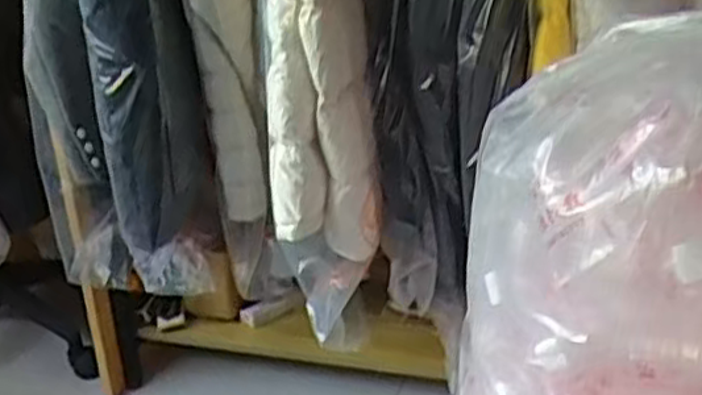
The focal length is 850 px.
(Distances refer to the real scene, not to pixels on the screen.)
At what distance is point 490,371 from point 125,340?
3.178ft

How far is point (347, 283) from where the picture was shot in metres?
1.30

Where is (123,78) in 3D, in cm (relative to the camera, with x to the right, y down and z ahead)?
(-32.6, -17.1, 120.4)

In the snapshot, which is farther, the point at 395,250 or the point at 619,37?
the point at 395,250

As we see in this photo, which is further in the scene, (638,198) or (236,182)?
(236,182)

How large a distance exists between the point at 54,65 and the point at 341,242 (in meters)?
0.52

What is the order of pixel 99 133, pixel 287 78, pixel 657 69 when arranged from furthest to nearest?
pixel 99 133
pixel 287 78
pixel 657 69

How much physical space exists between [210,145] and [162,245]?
18.1cm

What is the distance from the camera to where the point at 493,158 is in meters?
0.88

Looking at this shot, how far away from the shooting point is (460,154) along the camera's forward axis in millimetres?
1214

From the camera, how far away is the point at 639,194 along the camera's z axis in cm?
68.8

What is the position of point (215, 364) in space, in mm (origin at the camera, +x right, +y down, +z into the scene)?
(-271, 332, 1675)

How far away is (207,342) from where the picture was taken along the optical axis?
65.57 inches

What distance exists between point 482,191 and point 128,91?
1.942 feet

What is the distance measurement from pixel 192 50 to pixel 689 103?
0.74 meters

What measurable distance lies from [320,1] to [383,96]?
0.501ft

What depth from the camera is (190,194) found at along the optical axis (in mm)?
1334

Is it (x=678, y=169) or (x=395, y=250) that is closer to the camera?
(x=678, y=169)

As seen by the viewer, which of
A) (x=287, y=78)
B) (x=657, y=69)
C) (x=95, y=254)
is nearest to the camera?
(x=657, y=69)

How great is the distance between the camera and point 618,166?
2.337 feet

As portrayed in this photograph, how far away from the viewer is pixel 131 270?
1.42 meters

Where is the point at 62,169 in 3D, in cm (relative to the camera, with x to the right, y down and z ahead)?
(-48.1, -4.7, 139.6)

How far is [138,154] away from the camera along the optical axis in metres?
1.28
